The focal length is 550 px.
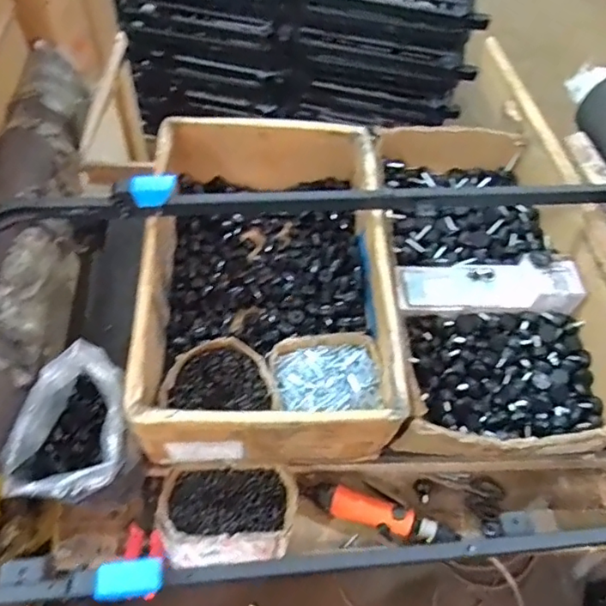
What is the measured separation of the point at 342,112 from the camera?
1.706m

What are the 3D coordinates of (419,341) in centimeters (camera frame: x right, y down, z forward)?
(18.6, 6.1, 88.1)

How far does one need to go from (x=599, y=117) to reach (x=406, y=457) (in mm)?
742

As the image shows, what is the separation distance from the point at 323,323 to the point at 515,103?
0.563m

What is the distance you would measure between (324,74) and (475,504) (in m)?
1.257

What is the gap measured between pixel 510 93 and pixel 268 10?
71.5 centimetres

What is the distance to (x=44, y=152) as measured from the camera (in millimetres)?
881

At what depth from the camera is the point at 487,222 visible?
3.327 feet

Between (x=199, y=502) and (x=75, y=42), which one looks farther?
(x=75, y=42)

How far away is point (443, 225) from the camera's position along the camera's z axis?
39.87 inches

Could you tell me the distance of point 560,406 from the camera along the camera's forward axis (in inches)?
32.91

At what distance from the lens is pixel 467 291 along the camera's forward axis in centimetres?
89.9

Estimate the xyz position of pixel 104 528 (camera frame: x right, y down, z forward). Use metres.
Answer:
(-0.282, 0.320, 0.784)

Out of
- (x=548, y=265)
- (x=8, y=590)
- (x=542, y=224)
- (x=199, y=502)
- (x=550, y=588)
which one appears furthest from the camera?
(x=550, y=588)

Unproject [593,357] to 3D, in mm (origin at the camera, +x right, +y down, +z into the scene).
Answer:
(458, 86, 870)

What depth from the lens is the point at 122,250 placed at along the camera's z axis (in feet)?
3.269

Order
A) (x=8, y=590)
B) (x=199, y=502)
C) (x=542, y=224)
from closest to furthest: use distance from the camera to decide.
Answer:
(x=8, y=590), (x=199, y=502), (x=542, y=224)

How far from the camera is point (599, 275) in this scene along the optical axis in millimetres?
887

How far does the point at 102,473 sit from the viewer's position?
0.658 m

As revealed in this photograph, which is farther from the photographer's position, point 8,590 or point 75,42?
point 75,42

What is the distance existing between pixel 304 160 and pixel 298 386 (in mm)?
438

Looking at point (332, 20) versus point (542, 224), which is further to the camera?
point (332, 20)

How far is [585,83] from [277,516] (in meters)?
1.009
